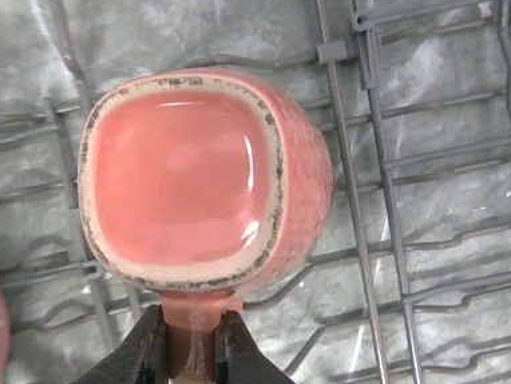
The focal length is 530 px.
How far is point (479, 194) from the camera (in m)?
0.233
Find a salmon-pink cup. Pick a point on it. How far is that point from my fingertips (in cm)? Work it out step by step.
Where the fingertips would meet: at (207, 316), depth: about 14.9 cm
Salmon-pink cup: at (206, 174), depth: about 11.0 cm
Forward = object depth - fingertip depth = 11.0 - 14.9 = -3.9 cm
Right of the fingertips: about 0.1 cm
Down from the fingertips: about -3.4 cm
Distance = sqrt(forward^2 + right^2 + down^2) = sqrt((-3.9)^2 + 0.1^2 + (-3.4)^2) = 5.2 cm
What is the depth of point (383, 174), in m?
0.224
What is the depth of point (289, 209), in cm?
10.9
